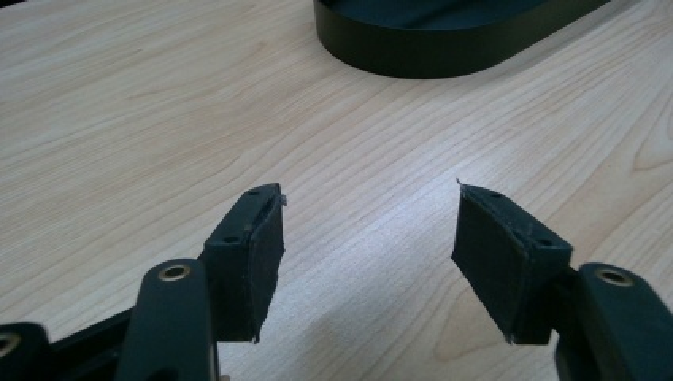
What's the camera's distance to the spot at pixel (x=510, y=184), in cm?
I'd estimate 15.6 centimetres.

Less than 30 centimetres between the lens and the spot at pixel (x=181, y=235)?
Yes

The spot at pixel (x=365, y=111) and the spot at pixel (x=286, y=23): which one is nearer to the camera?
The spot at pixel (x=365, y=111) is closest.

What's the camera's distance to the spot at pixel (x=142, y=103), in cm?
The depth is 21.5 centimetres.

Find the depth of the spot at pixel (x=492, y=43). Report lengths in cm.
Somewhere near 20.0 centimetres.

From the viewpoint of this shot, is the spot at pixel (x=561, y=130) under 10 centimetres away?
No

